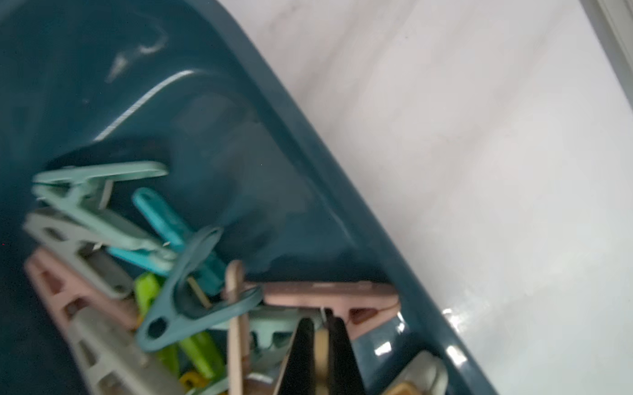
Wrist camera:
Give me the direct distance from the spot at pixel (99, 278) to the spot at pixel (629, 320). Report lengths in cm.
Around 24.3 cm
For this image, determine the depth of the beige clothespin at (320, 357). Report lengths in cm. (Use 'N/A' if it's out of view.)
Around 8.8 cm
